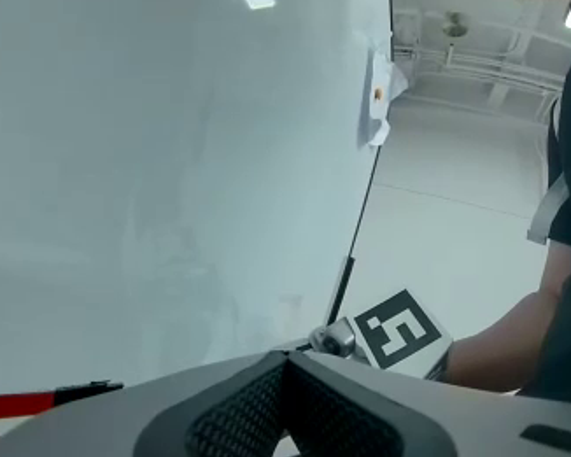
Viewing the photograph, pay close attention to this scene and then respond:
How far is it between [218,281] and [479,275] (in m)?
2.342

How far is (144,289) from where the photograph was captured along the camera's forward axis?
0.114 meters

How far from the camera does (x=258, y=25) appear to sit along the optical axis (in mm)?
138

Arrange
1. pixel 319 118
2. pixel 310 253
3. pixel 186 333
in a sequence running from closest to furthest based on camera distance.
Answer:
pixel 186 333 → pixel 319 118 → pixel 310 253

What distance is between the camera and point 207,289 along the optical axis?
162 mm

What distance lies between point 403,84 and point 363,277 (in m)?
1.737

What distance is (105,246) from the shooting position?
9.2 centimetres

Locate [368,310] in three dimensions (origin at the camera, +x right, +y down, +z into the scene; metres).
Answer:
(0.071, 0.070, 0.215)

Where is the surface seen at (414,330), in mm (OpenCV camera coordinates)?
(99, 79, 187)

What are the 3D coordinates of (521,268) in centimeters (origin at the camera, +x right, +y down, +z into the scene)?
(192.6, 34.6, 174.2)

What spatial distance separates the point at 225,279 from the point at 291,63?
0.173 meters

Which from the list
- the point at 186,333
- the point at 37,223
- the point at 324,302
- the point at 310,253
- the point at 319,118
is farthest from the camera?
the point at 324,302

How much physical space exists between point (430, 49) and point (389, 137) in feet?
2.974

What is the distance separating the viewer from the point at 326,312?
630mm

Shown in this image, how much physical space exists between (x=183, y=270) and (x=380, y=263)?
2183mm

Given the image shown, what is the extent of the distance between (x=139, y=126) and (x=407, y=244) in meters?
2.299

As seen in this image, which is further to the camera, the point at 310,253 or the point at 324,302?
the point at 324,302

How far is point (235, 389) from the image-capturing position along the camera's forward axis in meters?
0.076

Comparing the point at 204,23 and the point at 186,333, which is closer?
the point at 204,23

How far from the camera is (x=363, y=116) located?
0.464m

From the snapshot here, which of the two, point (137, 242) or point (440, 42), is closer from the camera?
point (137, 242)

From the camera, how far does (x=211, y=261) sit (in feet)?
0.526

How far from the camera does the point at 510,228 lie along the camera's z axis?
1863mm
